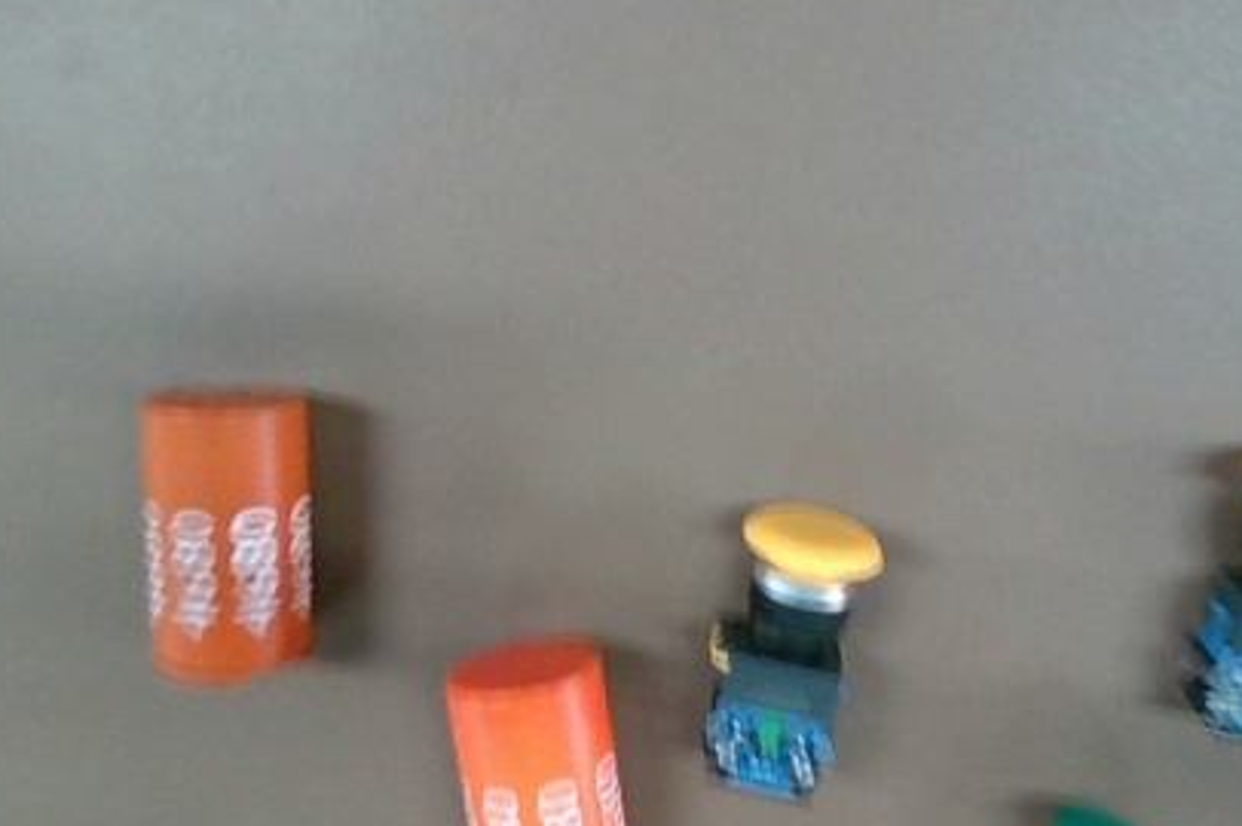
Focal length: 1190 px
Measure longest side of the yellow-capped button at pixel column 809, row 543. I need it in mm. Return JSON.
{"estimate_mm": 38}
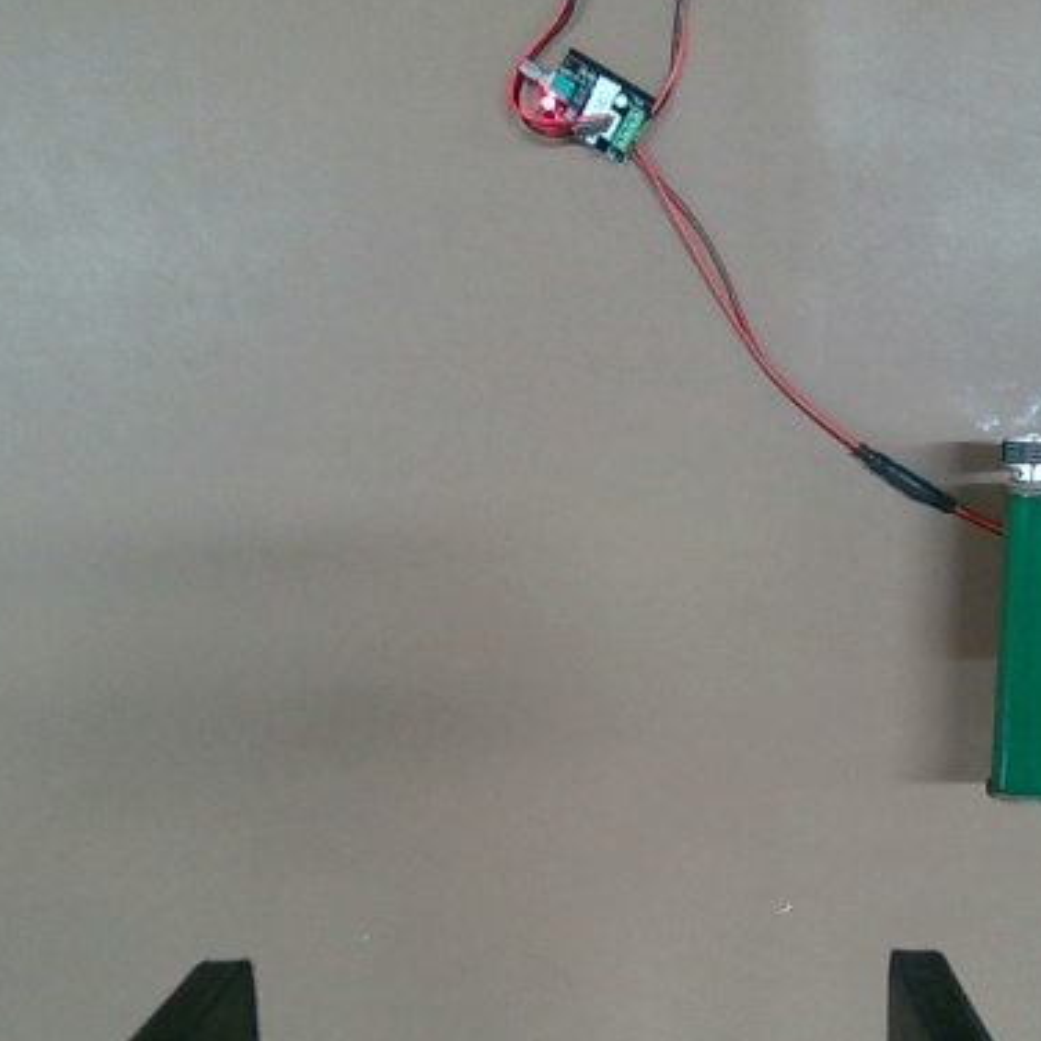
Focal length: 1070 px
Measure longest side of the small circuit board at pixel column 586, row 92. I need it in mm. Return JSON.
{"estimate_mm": 52}
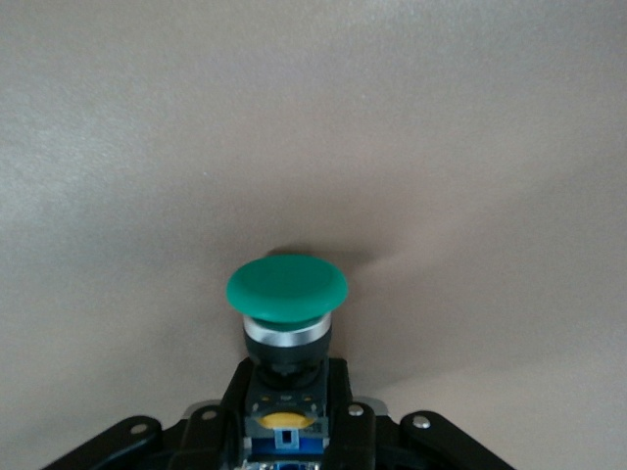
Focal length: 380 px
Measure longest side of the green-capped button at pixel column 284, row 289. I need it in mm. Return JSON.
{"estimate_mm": 38}
